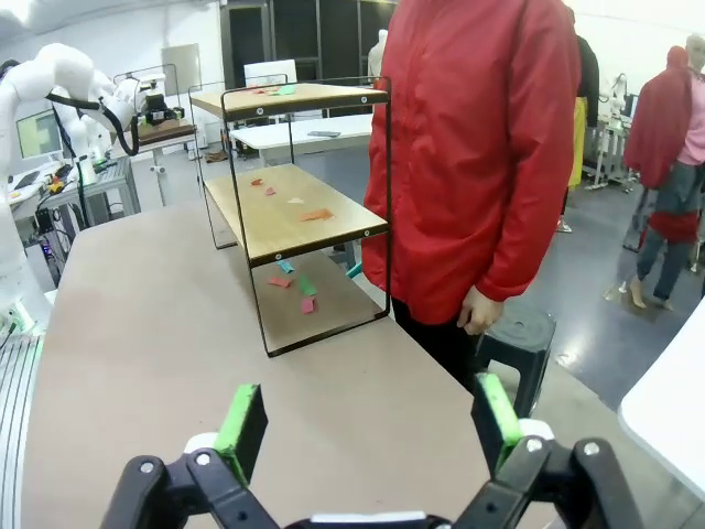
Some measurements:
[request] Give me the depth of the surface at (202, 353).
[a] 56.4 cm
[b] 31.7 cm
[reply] a
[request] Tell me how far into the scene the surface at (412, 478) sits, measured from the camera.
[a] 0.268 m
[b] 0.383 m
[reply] b
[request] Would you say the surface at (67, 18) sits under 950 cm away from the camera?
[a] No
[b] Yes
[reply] b
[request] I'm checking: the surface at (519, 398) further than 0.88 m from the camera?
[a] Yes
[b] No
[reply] a
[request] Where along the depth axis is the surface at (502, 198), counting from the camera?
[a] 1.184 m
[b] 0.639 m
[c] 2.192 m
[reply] b
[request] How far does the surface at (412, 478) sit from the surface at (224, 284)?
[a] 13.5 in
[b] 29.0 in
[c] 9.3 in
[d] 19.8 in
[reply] d
